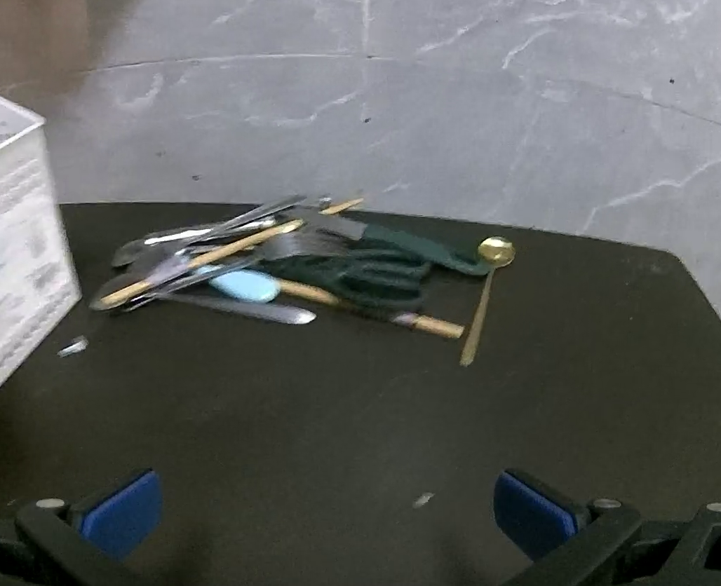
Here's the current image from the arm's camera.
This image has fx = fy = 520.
- Work out how far point <534, 216> is from the camera's viewpoint. Report lengths in mm. Reply in plain English.
- Seen from the camera, point <534, 216> lies at a depth of 462 millimetres.
- Work out how far point <99, 348> is from the camera's viewpoint. Report lengths in mm. Reply in plain English.
- Seen from the camera, point <99, 348> lies at a depth of 265 millimetres.
- Work out how far point <48, 486> is from the camera's viewpoint. Report lengths in mm. Reply in plain English.
- Seen from the camera, point <48, 486> lies at a depth of 187 millimetres.
- Work out how far point <38, 23> is from the camera's viewpoint. Report lengths in mm. Reply in plain English.
- Seen from the camera, point <38, 23> lies at a depth of 380 millimetres.
- Work out how far point <364, 437> is from the camera's viewpoint. Report lengths in mm. Reply in plain English.
- Seen from the camera, point <364, 437> lies at a depth of 222 millimetres.
- Work out how far point <292, 41> is from the camera's viewpoint. Report lengths in mm. Reply in plain English.
- Seen from the camera, point <292, 41> lies at a depth of 409 millimetres.
- What is the distance between the camera and point <715, 260>, in mm? Reply in plain English.
- The z-distance from the camera to point <715, 260> is 455 millimetres.
